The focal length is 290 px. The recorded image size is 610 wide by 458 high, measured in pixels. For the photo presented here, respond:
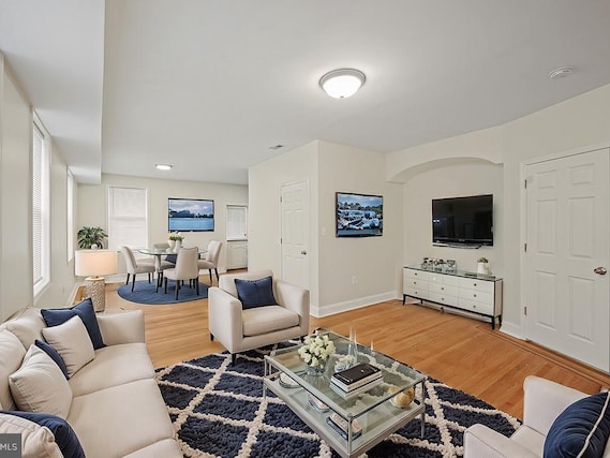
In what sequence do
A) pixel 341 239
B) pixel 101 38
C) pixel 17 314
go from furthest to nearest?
pixel 341 239, pixel 17 314, pixel 101 38

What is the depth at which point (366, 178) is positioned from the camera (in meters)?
4.65

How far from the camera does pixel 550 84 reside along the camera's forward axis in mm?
2598

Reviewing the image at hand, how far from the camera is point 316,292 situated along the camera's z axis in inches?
160

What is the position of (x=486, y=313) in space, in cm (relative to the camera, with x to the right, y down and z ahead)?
(229, 107, 376)

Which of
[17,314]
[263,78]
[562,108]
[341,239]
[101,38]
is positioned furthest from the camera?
[341,239]

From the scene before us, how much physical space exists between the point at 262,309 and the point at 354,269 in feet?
6.42

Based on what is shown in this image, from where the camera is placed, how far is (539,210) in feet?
10.6

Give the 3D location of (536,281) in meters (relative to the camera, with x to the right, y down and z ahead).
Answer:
(2.52, 0.57, 3.27)

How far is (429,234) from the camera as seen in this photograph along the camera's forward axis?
483cm

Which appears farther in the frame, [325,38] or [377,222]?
[377,222]

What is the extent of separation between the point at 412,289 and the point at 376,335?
5.13ft

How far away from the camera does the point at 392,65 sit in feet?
7.38

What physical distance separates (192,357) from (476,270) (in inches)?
156

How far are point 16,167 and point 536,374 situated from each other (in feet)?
14.5

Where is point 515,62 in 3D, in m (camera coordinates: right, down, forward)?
(1.58, -1.26, 2.26)

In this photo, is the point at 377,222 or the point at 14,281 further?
the point at 377,222

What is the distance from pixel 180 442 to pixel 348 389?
1.04m

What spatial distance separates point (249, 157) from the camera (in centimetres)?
497

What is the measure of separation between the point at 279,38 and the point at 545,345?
3.90 m

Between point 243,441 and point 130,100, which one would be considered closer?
point 243,441

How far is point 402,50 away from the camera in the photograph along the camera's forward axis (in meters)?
2.06

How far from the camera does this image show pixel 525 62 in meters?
2.26
